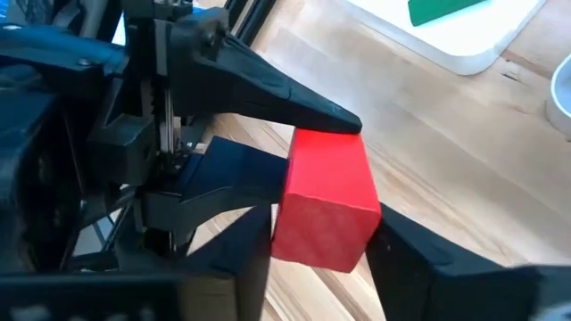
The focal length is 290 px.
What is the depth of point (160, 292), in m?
0.036
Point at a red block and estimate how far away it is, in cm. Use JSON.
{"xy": [327, 222], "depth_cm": 8.7}
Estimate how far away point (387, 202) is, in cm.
32.4
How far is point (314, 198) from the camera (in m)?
0.084
